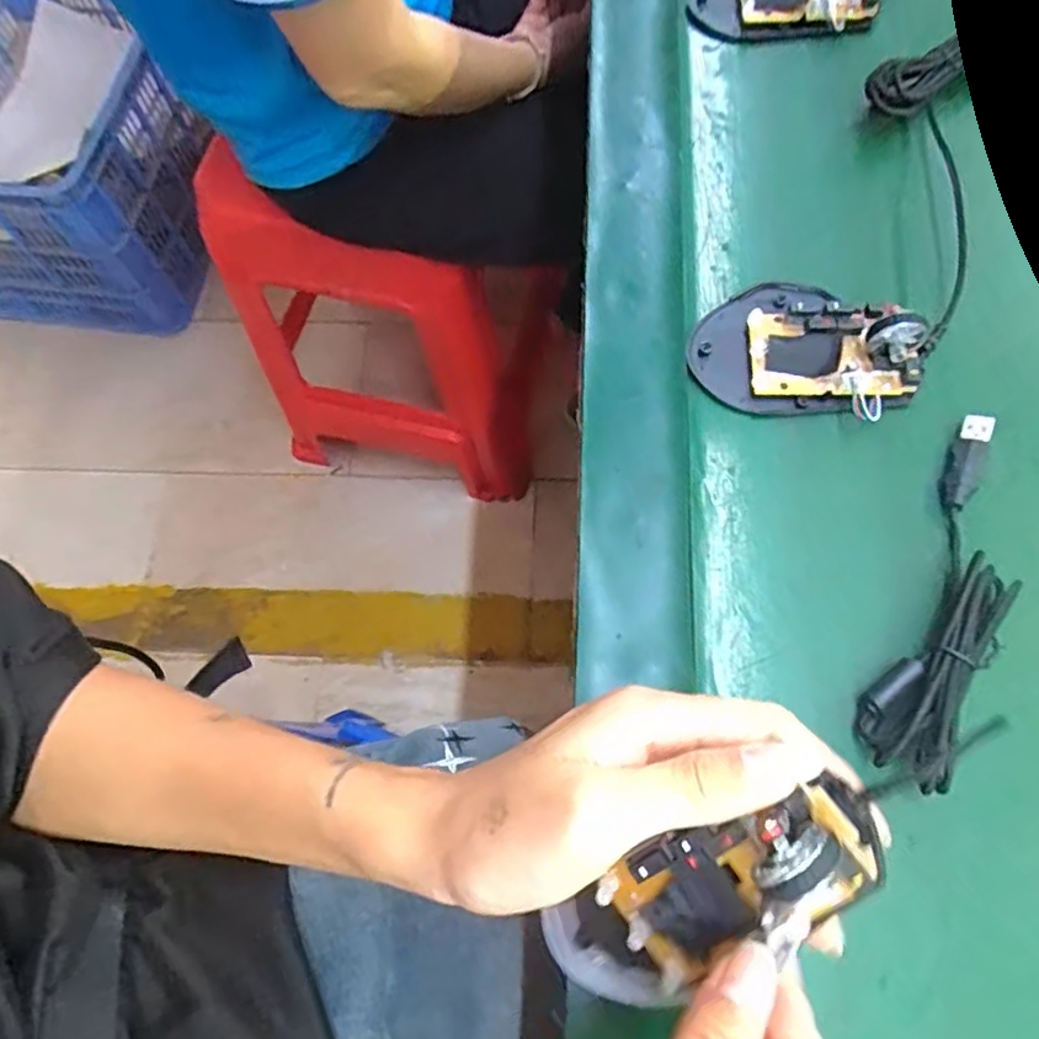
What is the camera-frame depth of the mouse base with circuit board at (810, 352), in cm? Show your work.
Edge pixels: (686, 348), (928, 355)
Physical size parallel to the image plane ≈ 11.5 cm
Apparent size = sqrt((928 - 686)^2 + (355 - 348)^2) = 242 px
Focal length ≈ 710 px
Distance from the camera = focal length * physical size / apparent size = 710 * 11.5 / 242 = 33.7 cm
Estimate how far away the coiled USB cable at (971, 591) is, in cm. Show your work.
Edge pixels: (993, 417), (880, 797)
Physical size parallel to the image plane ≈ 16.8 cm
Apparent size = sqrt((993 - 880)^2 + (797 - 417)^2) = 396 px
Distance from the camera = focal length * physical size / apparent size = 710 * 16.8 / 396 = 30.1 cm
